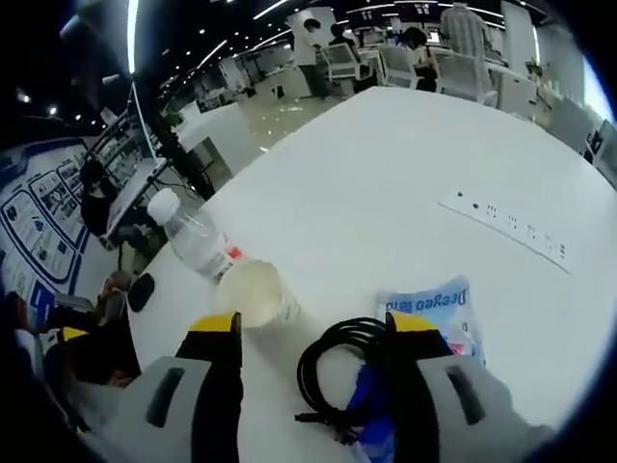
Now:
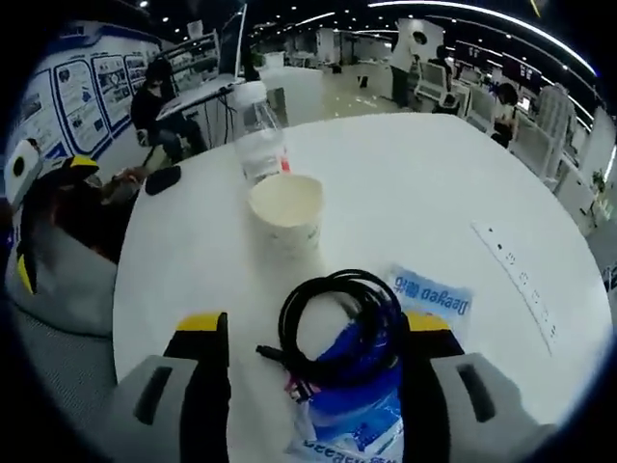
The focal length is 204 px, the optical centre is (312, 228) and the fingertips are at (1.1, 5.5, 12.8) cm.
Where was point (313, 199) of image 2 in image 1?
[272, 283]
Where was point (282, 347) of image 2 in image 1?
[315, 410]
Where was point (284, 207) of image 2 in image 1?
[252, 304]
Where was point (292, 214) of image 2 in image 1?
[262, 309]
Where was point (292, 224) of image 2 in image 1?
[266, 320]
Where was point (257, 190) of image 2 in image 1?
[221, 294]
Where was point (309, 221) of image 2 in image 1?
[279, 309]
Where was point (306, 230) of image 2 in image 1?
[280, 316]
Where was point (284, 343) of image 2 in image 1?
[314, 406]
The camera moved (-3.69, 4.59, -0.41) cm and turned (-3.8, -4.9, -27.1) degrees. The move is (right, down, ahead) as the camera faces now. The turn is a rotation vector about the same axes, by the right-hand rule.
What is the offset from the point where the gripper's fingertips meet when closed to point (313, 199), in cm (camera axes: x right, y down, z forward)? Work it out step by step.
Match in image 1: (272, 283)
Lens distortion: small
With the camera's turn undone = (272, 283) rotated by (3.8, 4.9, 27.1) degrees = (273, 249)
Parallax in y = 249 - 199 = 50 px
Pixels from centre = 249 - 228 = 21 px
Depth = (focal length * move down - pixels from centre * move ahead) / parallax = (204 * 4.59 - 21 * (-0.41)) / 50 = (936.36 - (-8.61)) / 50 = 944.97 / 50 = 18.9 cm
Right of the camera = (x - centre x) * depth / focal length = (313 - 312) * 18.9 / 204 = 0.1 cm
Down from the camera = (y - centre y) * depth / focal length = (199 - 228) * 18.9 / 204 = -2.7 cm
Offset = (right, down, depth) - fingertips = (0.1, -2.7, 18.9) - (1.1, 5.5, 12.8) = (-1.0, -8.2, 6.1) cm
Between the fingers? no
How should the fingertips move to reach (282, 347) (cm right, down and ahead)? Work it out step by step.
Match in image 1: (315, 410)
Lens distortion: too large to triangulate
Estimated depth ≈ 15.7 cm
Right of the camera ≈ -2.6 cm
Down from the camera ≈ 10.6 cm
Offset = (right, down, depth) - fingertips = (-2.6, 10.6, 15.7) - (1.1, 5.5, 12.8) = (-3.7, 5.1, 2.9) cm
Between the fingers? no
